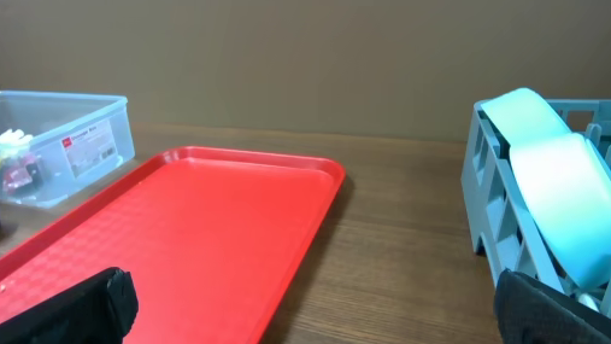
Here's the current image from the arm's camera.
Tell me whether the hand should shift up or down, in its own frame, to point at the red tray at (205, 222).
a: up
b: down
b
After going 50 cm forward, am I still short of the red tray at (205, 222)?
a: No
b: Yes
a
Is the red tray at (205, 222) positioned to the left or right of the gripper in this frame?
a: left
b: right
a
